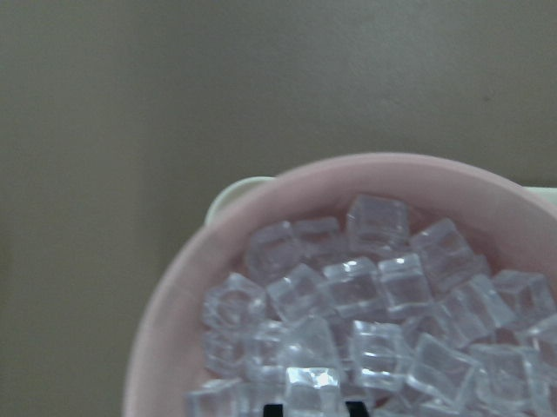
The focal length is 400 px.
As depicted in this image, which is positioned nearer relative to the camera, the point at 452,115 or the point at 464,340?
the point at 464,340

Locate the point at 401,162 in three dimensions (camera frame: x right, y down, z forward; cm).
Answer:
(4.7, -1.7, 15.6)

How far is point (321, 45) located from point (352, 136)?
6.4 cm

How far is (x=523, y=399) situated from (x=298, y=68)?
217 millimetres

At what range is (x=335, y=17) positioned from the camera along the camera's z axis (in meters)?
0.26

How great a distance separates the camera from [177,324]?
17.6 centimetres

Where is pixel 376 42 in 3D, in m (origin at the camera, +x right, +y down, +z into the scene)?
(0.063, -0.107, 0.261)

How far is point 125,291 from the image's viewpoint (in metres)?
0.26

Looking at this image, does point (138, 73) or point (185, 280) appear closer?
point (185, 280)

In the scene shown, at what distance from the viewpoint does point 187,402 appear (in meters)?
0.19

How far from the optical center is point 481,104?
0.25 metres

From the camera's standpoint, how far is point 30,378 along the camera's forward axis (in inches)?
10.24

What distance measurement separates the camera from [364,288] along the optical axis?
193mm

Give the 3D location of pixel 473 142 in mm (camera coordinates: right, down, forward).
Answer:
(121, -41, 251)

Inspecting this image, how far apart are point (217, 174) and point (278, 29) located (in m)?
0.10

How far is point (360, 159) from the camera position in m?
0.16

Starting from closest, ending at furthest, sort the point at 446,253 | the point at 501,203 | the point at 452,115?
the point at 501,203, the point at 446,253, the point at 452,115

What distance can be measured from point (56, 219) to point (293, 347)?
0.18 m

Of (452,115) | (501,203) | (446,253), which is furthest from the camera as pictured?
(452,115)

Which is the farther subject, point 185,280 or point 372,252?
point 372,252

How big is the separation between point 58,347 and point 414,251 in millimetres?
230

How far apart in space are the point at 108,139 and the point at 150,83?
47 mm

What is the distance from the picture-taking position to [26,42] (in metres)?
0.28
